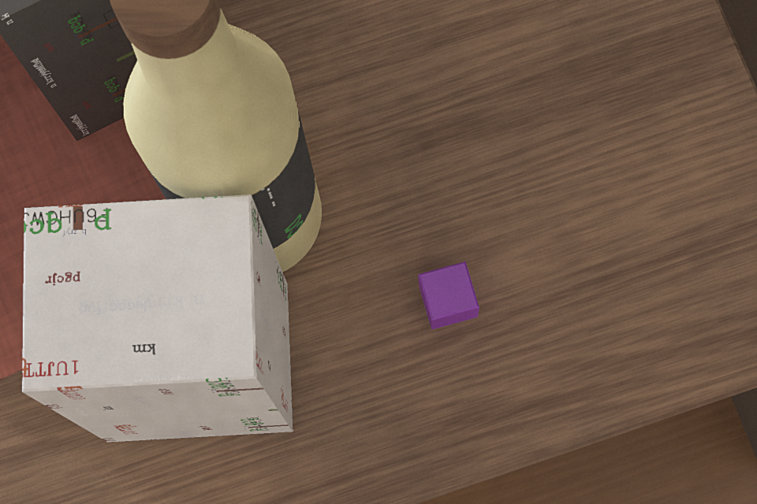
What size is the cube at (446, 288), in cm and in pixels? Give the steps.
Actual span: about 2.4 cm
Edge pixels: (440, 267), (456, 322)
Span in the image = sqrt((456 - 440)^2 + (322 - 267)^2) = 57 px
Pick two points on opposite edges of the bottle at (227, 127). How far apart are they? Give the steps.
Actual span: about 5.7 cm
Edge pixels: (137, 150), (297, 110)
Span in the image = sqrt((297 - 137)^2 + (150 - 110)^2) = 165 px
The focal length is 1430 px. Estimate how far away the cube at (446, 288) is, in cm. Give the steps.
Distance = focal length * actual span / span in the image = 1430 * 2.4 / 57 = 60.2 cm
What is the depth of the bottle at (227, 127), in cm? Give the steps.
Distance = focal length * actual span / span in the image = 1430 * 5.7 / 165 = 49.4 cm
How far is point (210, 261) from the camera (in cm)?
49.1
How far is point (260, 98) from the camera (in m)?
0.479
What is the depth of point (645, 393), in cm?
61.1
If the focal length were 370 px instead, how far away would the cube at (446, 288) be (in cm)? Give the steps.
Distance = focal length * actual span / span in the image = 370 * 2.4 / 57 = 15.6 cm
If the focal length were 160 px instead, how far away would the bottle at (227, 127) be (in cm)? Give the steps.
Distance = focal length * actual span / span in the image = 160 * 5.7 / 165 = 5.5 cm
